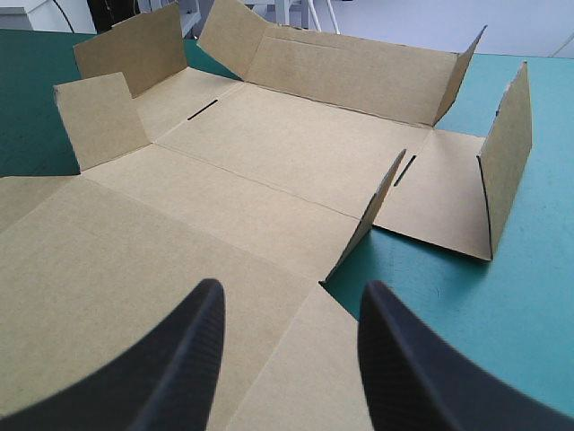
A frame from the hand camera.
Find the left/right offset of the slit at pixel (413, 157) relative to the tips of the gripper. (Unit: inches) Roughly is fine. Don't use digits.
right five inches
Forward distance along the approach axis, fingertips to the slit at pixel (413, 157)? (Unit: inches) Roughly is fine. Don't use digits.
fourteen inches
